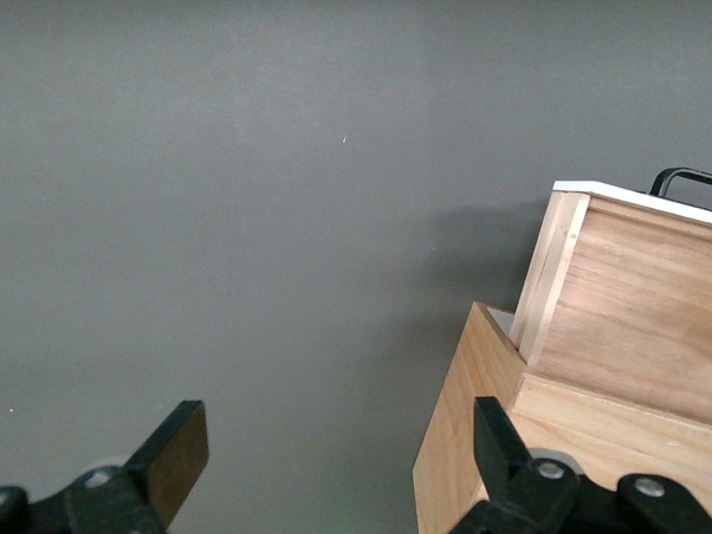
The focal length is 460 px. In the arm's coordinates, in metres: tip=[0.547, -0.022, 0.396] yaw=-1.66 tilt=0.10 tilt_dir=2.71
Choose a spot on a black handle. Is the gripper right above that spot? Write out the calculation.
Black handle: pixel (666, 176)
Where the gripper would land: (374, 246)
Error right in the image ≈ 0.263 m
Error up in the image ≈ 0.083 m
Image right, in the arm's axes = (cos(yaw), sin(yaw)) = (cos(-1.66), sin(-1.66)) = (-0.089, -0.996)
Image up, in the arm's axes = (-sin(yaw), cos(yaw)) = (0.996, -0.089)
Move = error right * image right + error up * image up = 0.263 * (-0.089, -0.996) + 0.083 * (0.996, -0.089) = (0.059, -0.269) m
Goal = tip + move = (0.547, -0.022) + (0.059, -0.269) = (0.606, -0.291) m
Distance to move = sqrt(0.059^2 + (-0.269)^2) = 0.275 m
Lined up (within 0.02 m)? 0.275 >= 0.02, so no
